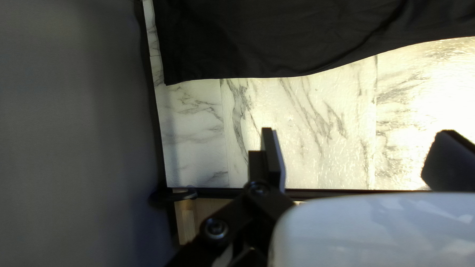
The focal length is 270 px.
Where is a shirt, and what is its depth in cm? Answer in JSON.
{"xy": [296, 39], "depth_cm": 51.8}
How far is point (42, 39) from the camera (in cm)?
38.6
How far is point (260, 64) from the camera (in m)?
0.541
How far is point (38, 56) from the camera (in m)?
0.380
